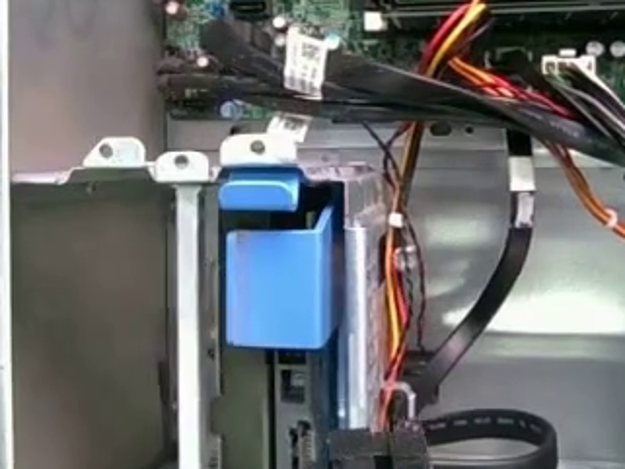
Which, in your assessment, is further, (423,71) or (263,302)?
(423,71)

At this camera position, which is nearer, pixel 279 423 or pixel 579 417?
pixel 279 423

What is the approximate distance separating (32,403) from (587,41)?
8.88 inches

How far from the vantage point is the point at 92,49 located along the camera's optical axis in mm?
262

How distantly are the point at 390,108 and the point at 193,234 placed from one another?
0.090 m

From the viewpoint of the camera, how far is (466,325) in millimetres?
284

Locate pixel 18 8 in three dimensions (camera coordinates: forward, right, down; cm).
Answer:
(21.8, -8.4, -6.5)

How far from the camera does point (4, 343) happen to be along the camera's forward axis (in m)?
0.177

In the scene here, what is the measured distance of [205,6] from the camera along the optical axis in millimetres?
312

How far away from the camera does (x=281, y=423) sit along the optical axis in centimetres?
18.2

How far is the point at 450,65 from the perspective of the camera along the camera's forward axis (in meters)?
0.262

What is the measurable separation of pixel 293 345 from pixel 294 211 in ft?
0.100

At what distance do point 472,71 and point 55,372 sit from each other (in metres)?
0.163

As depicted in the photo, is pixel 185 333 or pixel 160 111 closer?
pixel 185 333

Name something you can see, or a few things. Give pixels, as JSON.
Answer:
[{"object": "black flat cable", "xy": [491, 290]}]

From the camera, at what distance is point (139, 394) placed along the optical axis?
0.307 metres

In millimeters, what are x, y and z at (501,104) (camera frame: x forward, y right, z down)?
(235, 58, -40)

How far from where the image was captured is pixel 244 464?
0.184m
